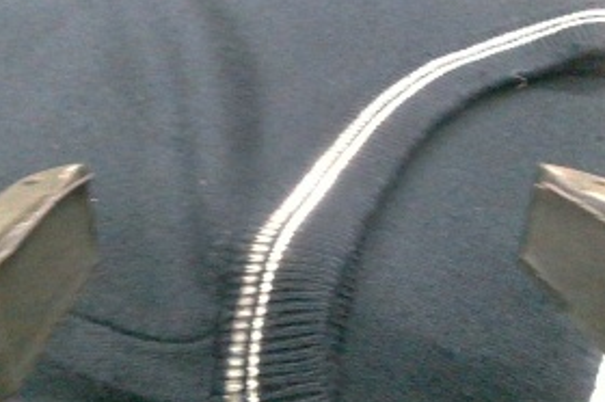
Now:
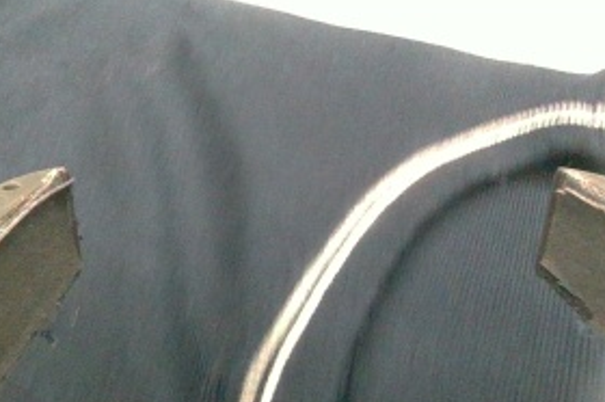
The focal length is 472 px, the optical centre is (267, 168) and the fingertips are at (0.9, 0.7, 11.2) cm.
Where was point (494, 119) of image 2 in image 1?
[516, 25]
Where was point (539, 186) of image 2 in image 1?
[558, 91]
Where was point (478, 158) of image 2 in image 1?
[497, 63]
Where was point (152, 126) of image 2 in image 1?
[167, 40]
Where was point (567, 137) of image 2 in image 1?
[592, 39]
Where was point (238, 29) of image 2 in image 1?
out of view
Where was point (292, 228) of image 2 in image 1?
[303, 128]
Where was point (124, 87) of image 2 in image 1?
[140, 7]
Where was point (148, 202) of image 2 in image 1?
[163, 106]
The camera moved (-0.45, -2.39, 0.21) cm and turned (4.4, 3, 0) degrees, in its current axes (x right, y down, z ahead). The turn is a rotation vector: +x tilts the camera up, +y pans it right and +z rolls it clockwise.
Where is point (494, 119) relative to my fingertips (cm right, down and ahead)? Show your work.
Match in image 1: (516, 25)
Lens distortion: small
With the camera's turn undone = (516, 25) rotated by (-4.4, -3, 0) degrees = (481, 67)
Shift in y = 67 − 119 = -52 px
Pixels from centre = 67 − 168 = -101 px
Depth = (focal length × move down − pixels from centre × move ahead) ÷ shift = (472 × (-2.39) − (-101) × 0.21) ÷ (-52) = (-1128.08 − (-21.21)) ÷ (-52) = -1106.87 ÷ (-52) = 21.3 cm
Right of the camera ≈ 10.4 cm
Down from the camera ≈ -2.2 cm
From the fingertips = (right, down, depth) − fingertips = (10.4, -2.2, 21.3) − (0.9, 0.7, 11.2) = (9.5, -2.9, 10.1) cm
Is that point where the fingertips would close? no
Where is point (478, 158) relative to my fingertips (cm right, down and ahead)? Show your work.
Match in image 1: (497, 63)
Lens distortion: small
With the camera's turn undone = (497, 63) rotated by (-4.4, -3, 0) degrees = (464, 102)
Shift in y = 102 − 158 = -56 px
Pixels from centre = 102 − 168 = -66 px
Depth = (focal length × move down − pixels from centre × move ahead) ÷ shift = (472 × (-2.39) − (-66) × 0.21) ÷ (-56) = (-1128.08 − (-13.86)) ÷ (-56) = -1114.22 ÷ (-56) = 19.9 cm
Right of the camera = (x − centre x) × depth ÷ focal length = (478 − 267) × 19.9 ÷ 472 = 8.9 cm
Down from the camera = (y − centre y) × depth ÷ focal length = (158 − 168) × 19.9 ÷ 472 = -0.4 cm
From the fingertips = (right, down, depth) − fingertips = (8.9, -0.4, 19.9) − (0.9, 0.7, 11.2) = (8.0, -1.1, 8.7) cm
Is that point where the fingertips would close? no
